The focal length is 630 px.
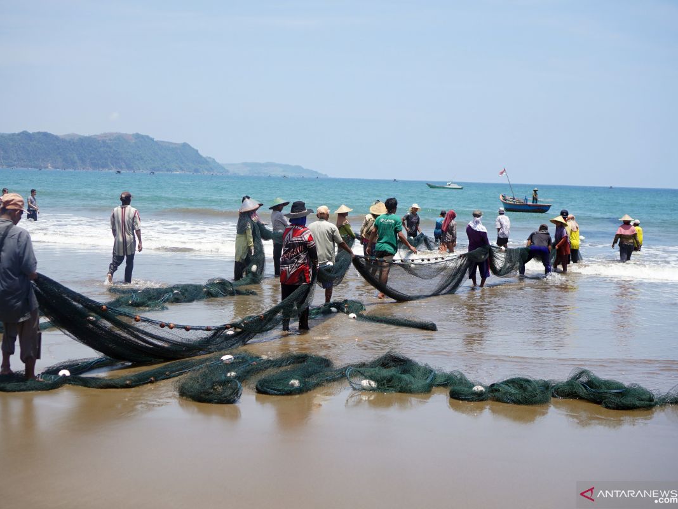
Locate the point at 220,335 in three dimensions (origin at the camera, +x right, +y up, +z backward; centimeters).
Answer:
(-122, -84, -651)

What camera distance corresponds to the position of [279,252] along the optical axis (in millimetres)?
12132

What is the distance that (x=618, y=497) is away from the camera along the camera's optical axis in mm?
3773

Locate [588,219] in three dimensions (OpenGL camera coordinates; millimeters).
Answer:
(16578, 2340, -41462)

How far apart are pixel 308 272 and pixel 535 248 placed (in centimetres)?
703

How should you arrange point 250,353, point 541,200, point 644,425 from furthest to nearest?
point 541,200
point 250,353
point 644,425

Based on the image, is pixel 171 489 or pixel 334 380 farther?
pixel 334 380

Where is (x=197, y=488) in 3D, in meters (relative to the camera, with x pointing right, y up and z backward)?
(-0.84, -1.38, -3.73)

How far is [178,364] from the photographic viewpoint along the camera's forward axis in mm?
5918

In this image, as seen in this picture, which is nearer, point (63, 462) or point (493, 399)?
point (63, 462)

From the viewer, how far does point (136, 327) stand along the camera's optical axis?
19.2 feet

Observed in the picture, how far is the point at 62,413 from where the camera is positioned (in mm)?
4784

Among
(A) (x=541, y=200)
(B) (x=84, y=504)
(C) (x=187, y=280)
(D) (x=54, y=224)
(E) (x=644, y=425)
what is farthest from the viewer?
(A) (x=541, y=200)

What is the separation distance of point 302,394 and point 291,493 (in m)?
1.72

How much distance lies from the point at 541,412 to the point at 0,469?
12.9 feet

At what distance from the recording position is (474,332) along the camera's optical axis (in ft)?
27.2

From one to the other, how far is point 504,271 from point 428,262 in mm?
2324

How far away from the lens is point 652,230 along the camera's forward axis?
33.5 m

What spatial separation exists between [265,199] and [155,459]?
207 feet

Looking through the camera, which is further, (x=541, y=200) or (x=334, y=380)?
(x=541, y=200)

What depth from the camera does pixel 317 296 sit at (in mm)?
10727

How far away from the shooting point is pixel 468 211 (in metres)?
45.6

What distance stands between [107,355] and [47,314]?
2.35ft
